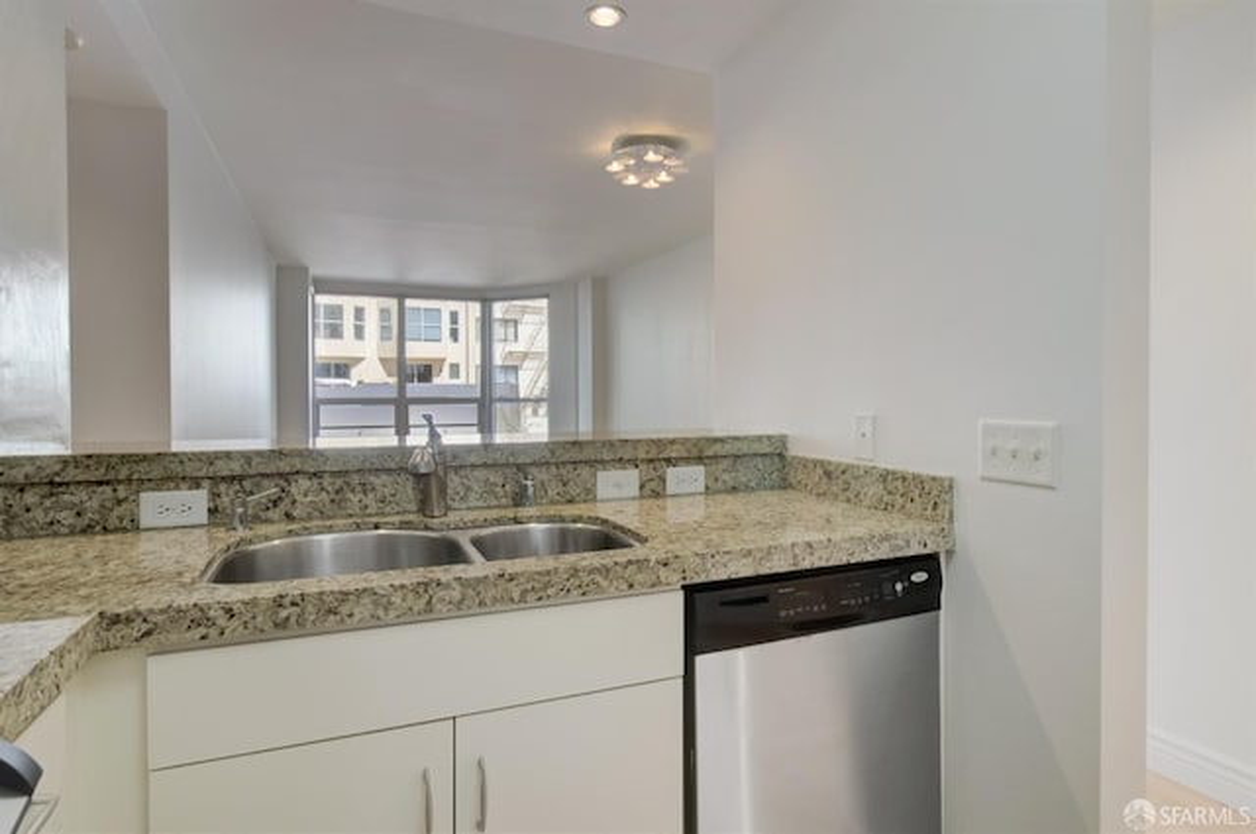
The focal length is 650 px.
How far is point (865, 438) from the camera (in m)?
1.620
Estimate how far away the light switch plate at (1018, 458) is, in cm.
125.2
